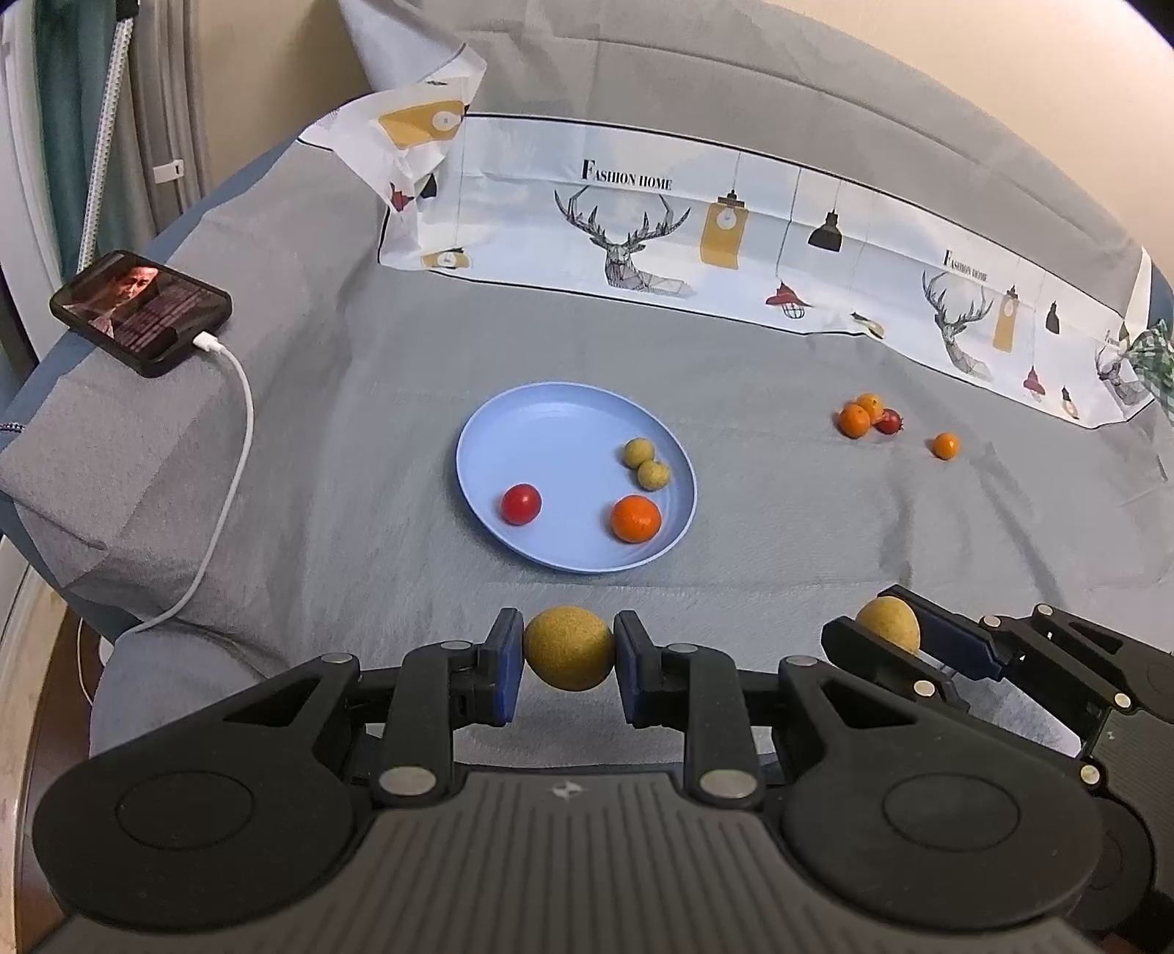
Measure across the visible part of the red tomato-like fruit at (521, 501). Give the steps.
Physical size ≈ 3.2 cm
Endpoints: (516, 526), (525, 483)
Apparent size = √((525 - 516)² + (526 - 483)²) = 44 px
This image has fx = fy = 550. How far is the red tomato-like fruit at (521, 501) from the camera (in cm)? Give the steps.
Depth = focal length × physical size / apparent size = 550 × 3.2 / 44 = 40.0 cm
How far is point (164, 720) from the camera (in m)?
0.201
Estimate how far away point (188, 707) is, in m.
0.214
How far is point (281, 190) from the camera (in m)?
0.387
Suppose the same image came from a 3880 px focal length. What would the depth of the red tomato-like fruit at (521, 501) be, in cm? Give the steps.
Depth = focal length × physical size / apparent size = 3880 × 3.2 / 44 = 282.2 cm
